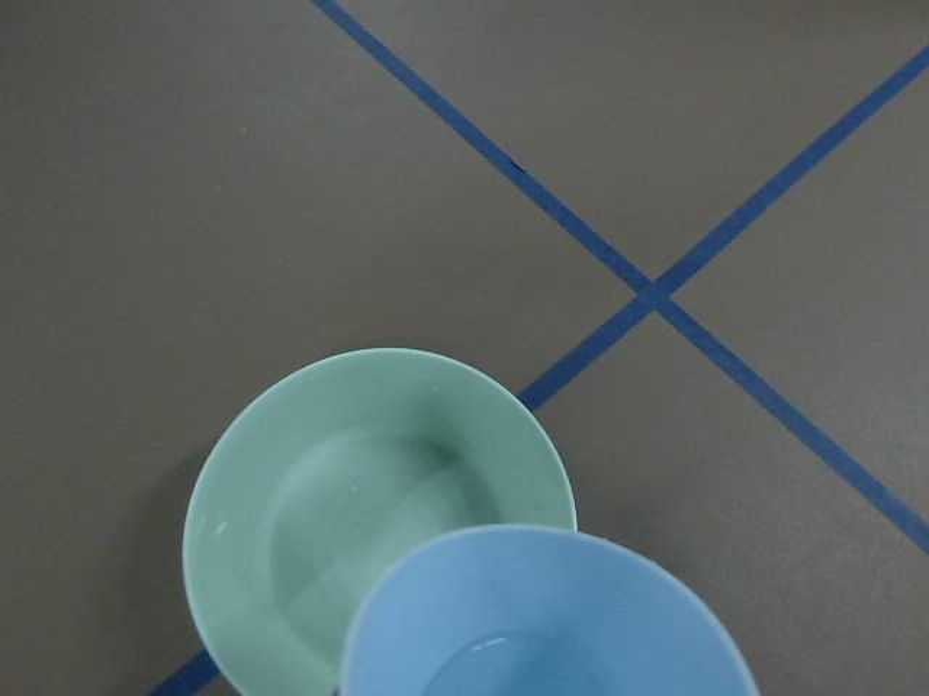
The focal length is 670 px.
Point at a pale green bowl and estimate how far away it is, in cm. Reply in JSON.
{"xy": [379, 450], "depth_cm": 25.3}
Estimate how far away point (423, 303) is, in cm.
29.5
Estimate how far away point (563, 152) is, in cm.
33.9
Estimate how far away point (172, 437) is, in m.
0.259
